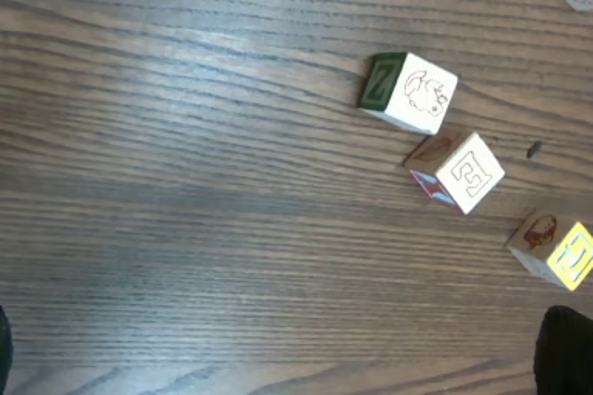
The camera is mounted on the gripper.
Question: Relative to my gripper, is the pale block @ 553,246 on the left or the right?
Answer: Confirmed: right.

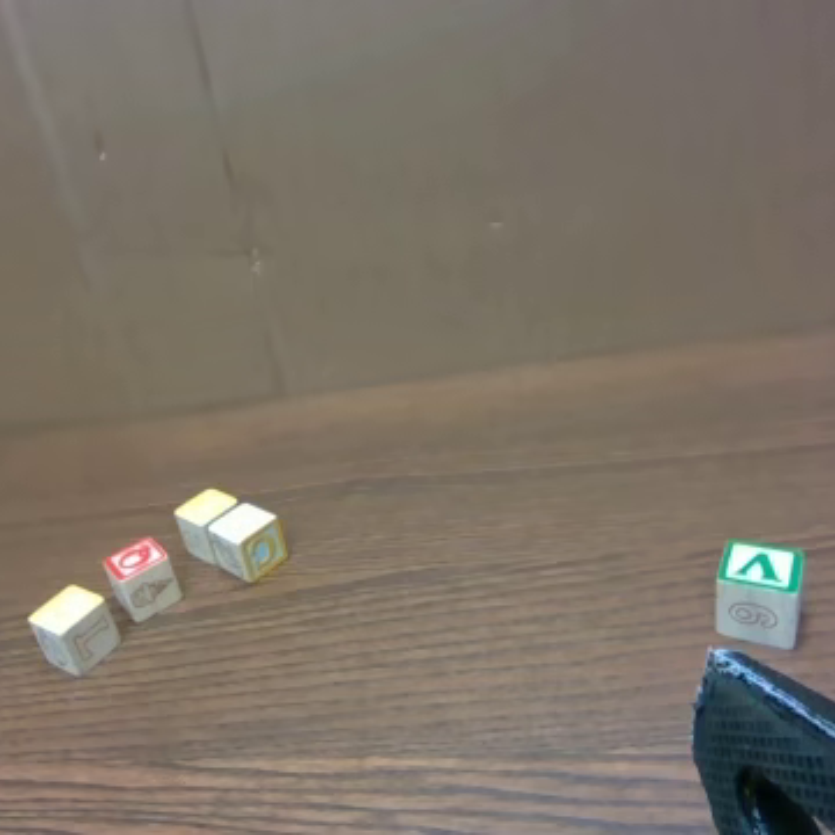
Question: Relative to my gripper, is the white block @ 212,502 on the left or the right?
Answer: Confirmed: left.

